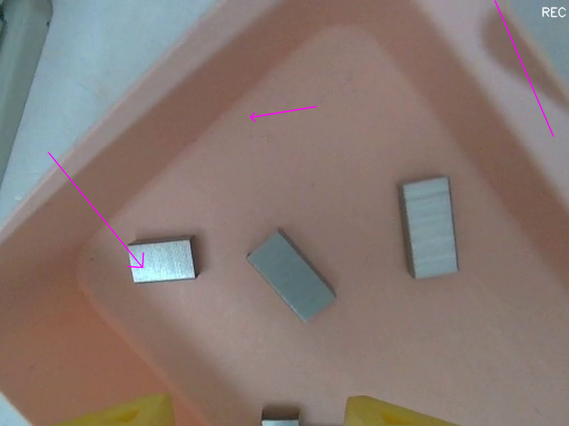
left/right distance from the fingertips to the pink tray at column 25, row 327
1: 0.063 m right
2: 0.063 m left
2
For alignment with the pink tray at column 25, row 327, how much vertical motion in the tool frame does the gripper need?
0.004 m up
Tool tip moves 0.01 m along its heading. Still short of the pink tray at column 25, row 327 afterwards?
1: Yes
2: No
1
